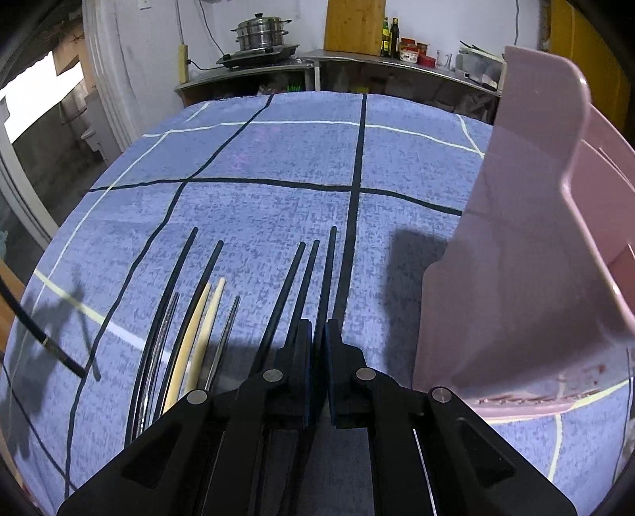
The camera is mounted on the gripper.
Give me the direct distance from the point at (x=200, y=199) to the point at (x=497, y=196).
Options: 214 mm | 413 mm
214 mm
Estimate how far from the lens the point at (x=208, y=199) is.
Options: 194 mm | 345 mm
194 mm
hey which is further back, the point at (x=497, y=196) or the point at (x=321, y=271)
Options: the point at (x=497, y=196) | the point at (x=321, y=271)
the point at (x=321, y=271)
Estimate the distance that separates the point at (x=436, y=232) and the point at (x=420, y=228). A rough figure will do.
13 mm
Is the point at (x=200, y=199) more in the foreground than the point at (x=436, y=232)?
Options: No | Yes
No
